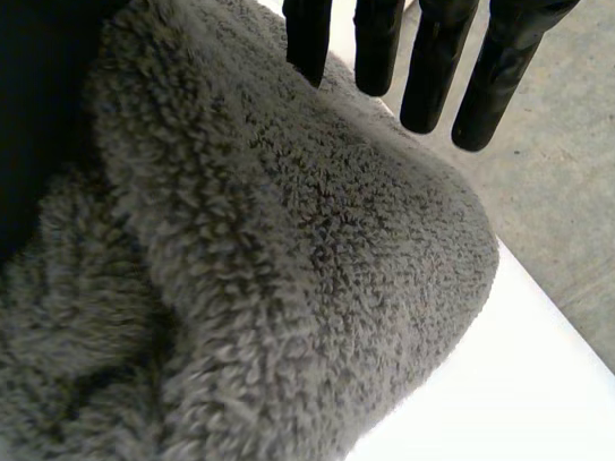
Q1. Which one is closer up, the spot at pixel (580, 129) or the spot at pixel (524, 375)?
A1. the spot at pixel (524, 375)

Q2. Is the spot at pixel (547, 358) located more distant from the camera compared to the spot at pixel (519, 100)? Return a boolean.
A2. false

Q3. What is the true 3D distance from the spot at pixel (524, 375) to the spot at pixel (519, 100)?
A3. about 20.8 inches

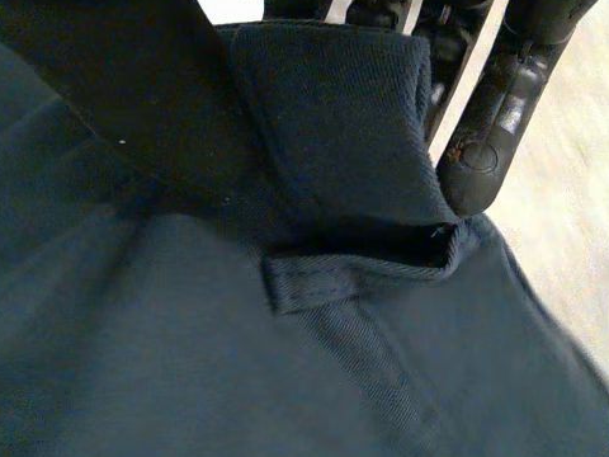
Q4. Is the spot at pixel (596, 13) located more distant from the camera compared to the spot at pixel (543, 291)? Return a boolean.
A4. true

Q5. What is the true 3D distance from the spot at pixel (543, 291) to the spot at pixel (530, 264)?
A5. about 1.4 inches

